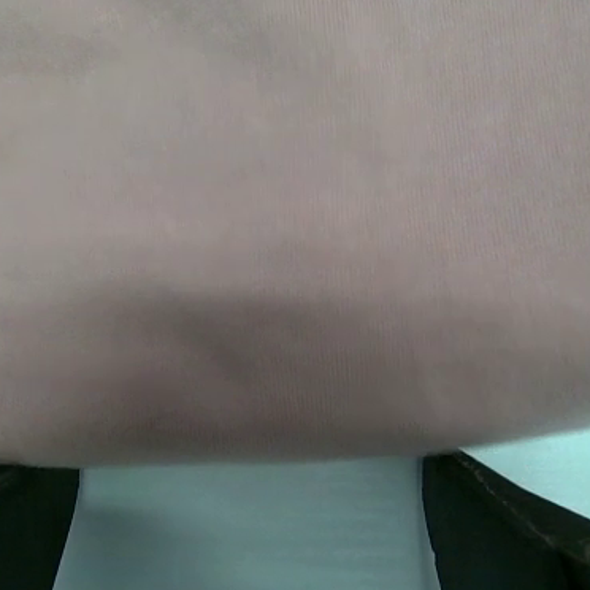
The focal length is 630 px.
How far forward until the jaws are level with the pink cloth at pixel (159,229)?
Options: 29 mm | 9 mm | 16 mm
29 mm
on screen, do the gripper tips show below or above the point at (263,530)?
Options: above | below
above
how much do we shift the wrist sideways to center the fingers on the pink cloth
18 mm to the left.
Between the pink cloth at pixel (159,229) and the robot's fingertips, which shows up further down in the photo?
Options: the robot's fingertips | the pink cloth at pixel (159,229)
the robot's fingertips
